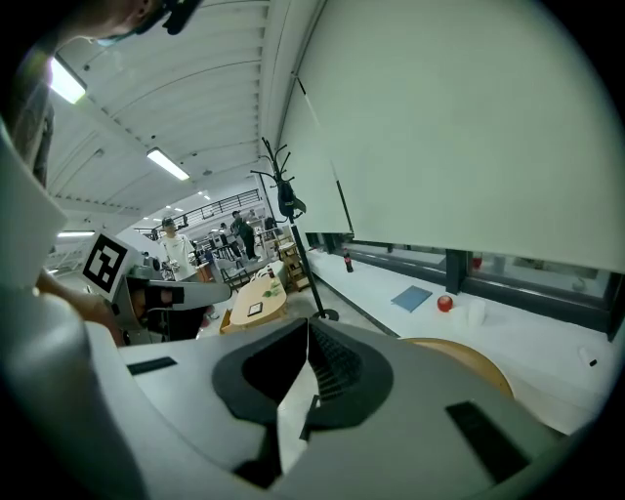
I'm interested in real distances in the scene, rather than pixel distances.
Measured point to point, the spot at 292,148 and the spot at 392,144 are 1.71 m apart.
Seen from the camera, the spot at 392,144 lies at a depth of 0.64 m.
Between the spot at 310,253 and the spot at 276,271, the distance is 0.79 m.
Between the spot at 340,132 and the spot at 292,148, the object deeper in the scene is the spot at 292,148.
As the crow flies, the spot at 254,159 to the spot at 369,218 is 3.62 m.
